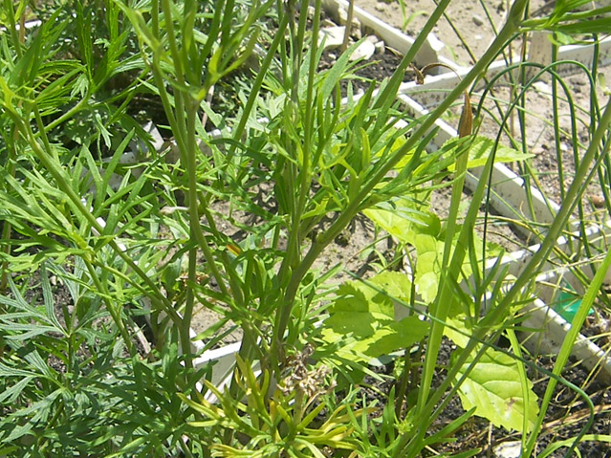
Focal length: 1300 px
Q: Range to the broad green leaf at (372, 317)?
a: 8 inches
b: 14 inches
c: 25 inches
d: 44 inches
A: d
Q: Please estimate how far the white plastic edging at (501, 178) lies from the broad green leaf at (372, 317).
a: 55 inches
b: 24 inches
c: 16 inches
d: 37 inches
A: c
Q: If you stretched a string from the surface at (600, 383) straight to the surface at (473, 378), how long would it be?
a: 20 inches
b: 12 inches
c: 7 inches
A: c
